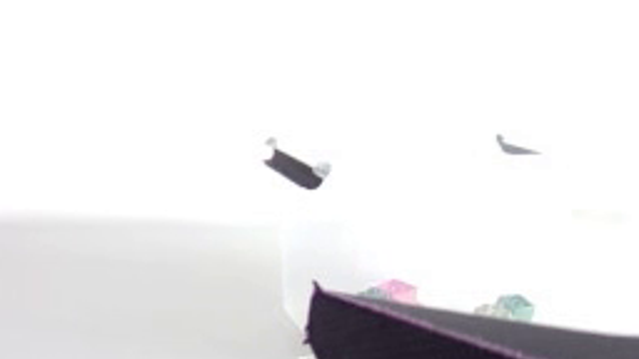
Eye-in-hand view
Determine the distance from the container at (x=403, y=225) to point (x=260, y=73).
0.435 m

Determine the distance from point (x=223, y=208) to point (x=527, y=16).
0.609 m

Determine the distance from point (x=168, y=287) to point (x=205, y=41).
0.352 m

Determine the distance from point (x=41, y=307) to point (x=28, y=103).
0.334 m

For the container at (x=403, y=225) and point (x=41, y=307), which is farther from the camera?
Point (x=41, y=307)

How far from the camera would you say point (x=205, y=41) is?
0.752 m

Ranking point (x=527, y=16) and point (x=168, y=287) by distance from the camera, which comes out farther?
Point (x=527, y=16)

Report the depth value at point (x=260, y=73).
0.788 m

